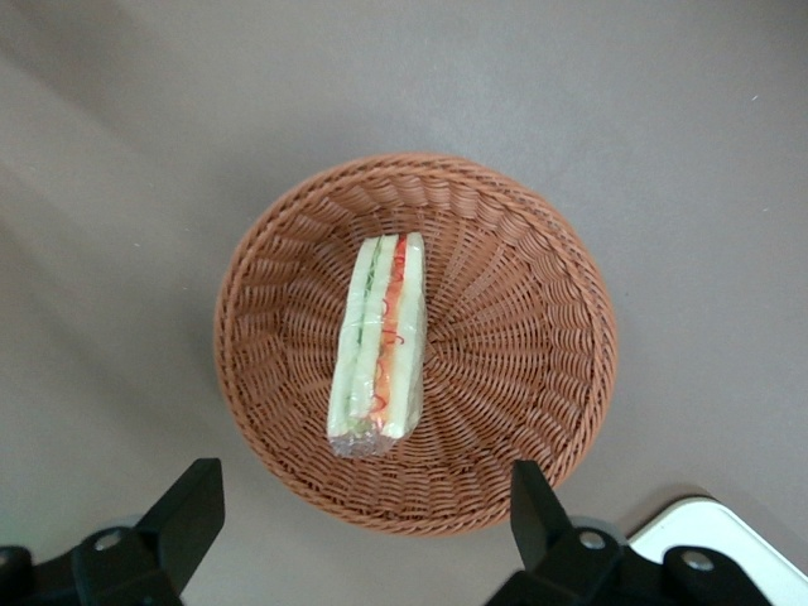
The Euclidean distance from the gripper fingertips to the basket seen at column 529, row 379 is 25.0 centimetres.
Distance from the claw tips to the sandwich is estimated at 15.0 centimetres.
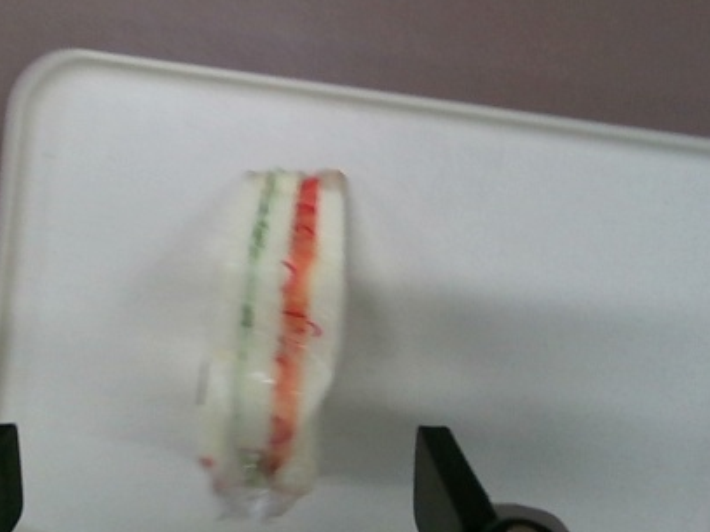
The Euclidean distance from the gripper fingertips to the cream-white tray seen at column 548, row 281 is 21.4 centimetres.
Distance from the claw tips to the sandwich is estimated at 10.1 centimetres.
